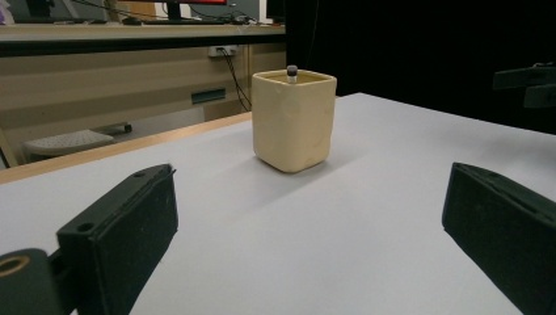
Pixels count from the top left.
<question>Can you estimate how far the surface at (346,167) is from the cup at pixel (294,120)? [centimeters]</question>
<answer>10.6 cm</answer>
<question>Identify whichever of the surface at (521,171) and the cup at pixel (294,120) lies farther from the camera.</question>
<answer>the surface at (521,171)</answer>
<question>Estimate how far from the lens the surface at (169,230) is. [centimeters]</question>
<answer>8.7 cm</answer>
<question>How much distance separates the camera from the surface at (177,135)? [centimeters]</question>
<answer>49.7 cm</answer>
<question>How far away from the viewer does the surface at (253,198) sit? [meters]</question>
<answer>0.300 m</answer>
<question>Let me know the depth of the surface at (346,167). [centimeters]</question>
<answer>36.7 cm</answer>
